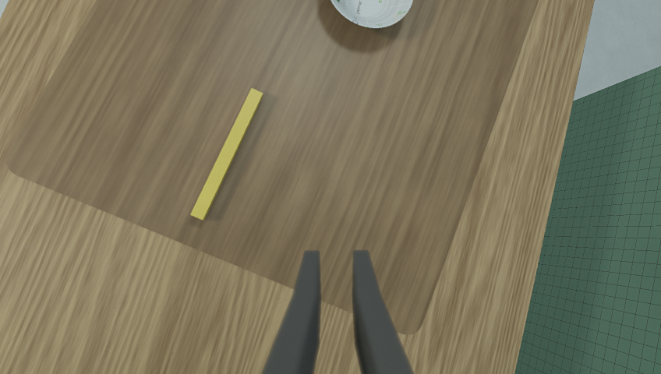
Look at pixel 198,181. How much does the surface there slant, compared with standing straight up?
Approx. 90 deg.

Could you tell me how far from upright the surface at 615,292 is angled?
Approx. 0 deg.

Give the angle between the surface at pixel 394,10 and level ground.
Approx. 47 deg.

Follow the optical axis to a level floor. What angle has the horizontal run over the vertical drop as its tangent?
Approx. 13 deg.

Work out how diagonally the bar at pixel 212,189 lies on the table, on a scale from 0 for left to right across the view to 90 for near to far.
Approx. 67 deg.

